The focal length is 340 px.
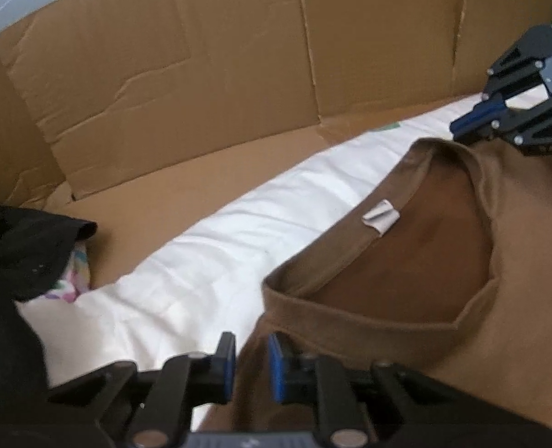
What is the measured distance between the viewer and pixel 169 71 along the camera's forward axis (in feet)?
1.03

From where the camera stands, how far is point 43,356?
0.467 feet

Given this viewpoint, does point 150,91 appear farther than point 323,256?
Yes

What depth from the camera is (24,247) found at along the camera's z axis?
9.06 inches

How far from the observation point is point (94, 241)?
0.30 meters

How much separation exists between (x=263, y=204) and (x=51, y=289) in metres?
0.18

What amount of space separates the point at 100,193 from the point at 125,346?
0.790ft

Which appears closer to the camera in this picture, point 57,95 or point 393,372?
point 393,372

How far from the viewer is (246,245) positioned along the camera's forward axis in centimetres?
23.6

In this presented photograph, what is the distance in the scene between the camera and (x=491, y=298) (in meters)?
0.18

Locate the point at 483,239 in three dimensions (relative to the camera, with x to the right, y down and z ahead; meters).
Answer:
(0.150, 0.007, 0.212)

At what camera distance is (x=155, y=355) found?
176 millimetres

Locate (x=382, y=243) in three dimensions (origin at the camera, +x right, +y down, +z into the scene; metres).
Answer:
(0.071, 0.012, 0.218)

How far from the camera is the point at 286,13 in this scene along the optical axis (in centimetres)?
30.8

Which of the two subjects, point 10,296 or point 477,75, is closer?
point 10,296

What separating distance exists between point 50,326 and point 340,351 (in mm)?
180

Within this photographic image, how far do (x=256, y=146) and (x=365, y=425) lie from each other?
34.9cm
